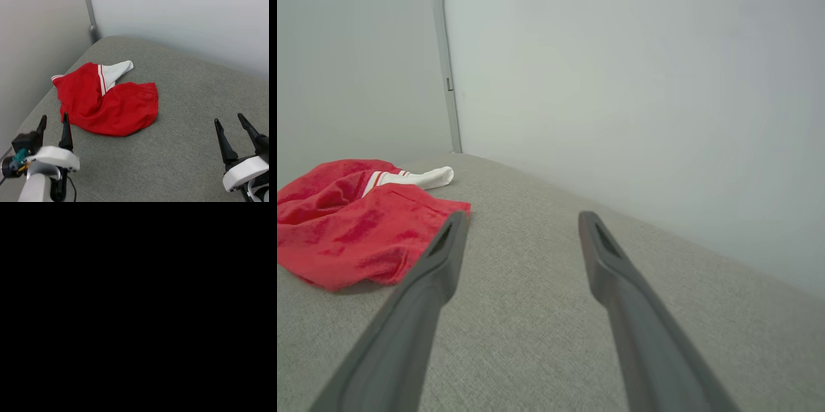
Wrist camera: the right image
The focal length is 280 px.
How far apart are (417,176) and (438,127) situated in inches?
17.72

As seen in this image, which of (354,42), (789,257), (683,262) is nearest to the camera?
(683,262)

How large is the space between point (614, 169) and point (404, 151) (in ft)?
1.893

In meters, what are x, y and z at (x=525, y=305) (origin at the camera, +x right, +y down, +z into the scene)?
(-0.025, 0.096, 0.271)

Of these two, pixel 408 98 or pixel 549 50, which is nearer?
pixel 549 50

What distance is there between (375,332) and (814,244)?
582mm

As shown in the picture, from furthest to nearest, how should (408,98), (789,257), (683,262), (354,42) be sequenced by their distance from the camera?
(408,98)
(354,42)
(789,257)
(683,262)

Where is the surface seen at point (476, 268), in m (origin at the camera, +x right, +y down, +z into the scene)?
(-0.083, 0.069, 0.303)

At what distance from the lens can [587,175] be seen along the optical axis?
2.105ft

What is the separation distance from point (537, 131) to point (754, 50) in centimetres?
42.2

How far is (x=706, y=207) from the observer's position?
0.518 metres

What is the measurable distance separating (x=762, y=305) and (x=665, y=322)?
324 mm

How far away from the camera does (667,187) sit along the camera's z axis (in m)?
0.545

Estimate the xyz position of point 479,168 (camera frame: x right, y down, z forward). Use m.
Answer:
(-0.146, -0.077, 0.558)

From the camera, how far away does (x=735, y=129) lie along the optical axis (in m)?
0.451

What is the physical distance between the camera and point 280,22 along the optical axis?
0.449m

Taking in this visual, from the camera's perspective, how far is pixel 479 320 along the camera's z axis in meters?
0.252

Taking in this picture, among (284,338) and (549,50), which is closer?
(284,338)

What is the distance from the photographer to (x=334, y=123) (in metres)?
0.586

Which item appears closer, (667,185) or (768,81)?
(768,81)

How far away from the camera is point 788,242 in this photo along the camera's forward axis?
18.30 inches

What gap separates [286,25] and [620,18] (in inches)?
24.88

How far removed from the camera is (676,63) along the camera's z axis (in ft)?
1.519
